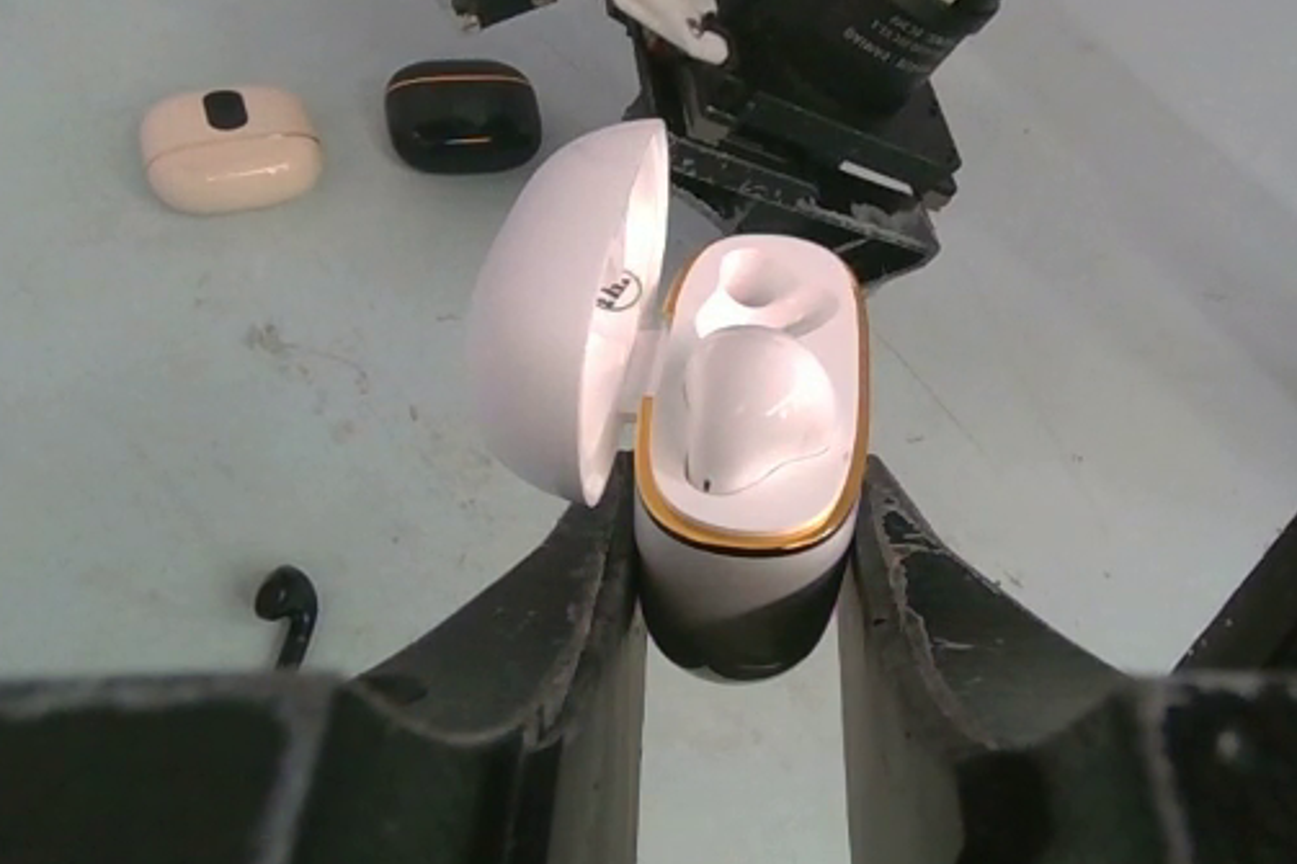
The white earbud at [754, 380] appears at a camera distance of 0.10 metres.
